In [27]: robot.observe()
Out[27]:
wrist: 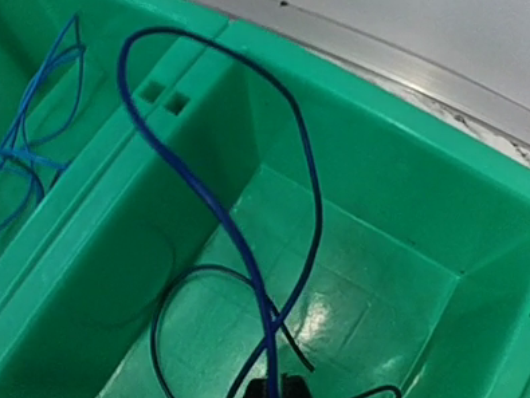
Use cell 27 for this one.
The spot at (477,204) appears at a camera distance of 125 millimetres.
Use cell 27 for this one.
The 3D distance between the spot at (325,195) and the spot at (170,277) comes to 70 millimetres.
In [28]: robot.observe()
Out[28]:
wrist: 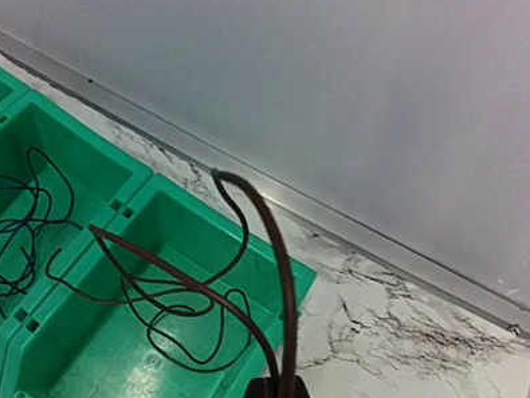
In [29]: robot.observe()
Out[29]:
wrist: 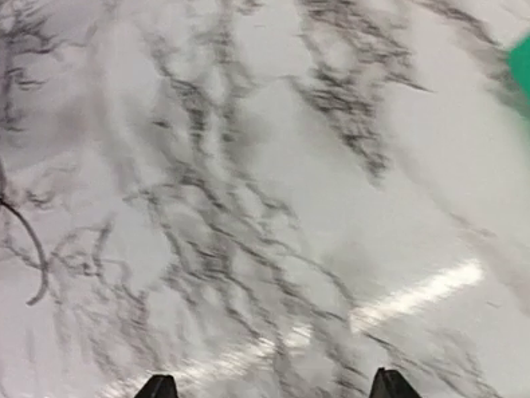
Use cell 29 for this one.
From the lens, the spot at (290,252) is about 211 millimetres away.
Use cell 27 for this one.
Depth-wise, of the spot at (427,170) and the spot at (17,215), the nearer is the spot at (427,170).
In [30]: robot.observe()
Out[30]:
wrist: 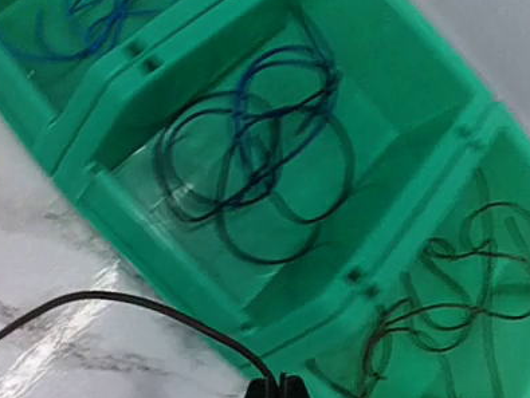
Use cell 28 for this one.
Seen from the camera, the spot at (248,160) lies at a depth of 409 millimetres.
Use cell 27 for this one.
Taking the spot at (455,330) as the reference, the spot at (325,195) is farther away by 42 millimetres.
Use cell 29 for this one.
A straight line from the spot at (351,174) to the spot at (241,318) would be 83 millimetres long.
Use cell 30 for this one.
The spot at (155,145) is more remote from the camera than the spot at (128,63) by 75 millimetres.
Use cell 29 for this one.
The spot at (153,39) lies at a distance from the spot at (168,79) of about 31 millimetres.
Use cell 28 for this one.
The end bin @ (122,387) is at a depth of 290 millimetres.
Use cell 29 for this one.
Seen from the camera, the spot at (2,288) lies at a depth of 225 millimetres.
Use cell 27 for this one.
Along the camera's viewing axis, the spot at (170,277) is 172 millimetres out.
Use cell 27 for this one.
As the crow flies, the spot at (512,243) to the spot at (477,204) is 20 millimetres.
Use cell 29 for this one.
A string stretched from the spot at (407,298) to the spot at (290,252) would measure 57 millimetres.
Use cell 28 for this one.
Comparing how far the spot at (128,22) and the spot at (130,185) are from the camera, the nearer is the spot at (130,185).
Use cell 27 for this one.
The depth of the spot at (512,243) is 130 millimetres.
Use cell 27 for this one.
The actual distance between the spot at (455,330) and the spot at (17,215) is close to 195 millimetres.
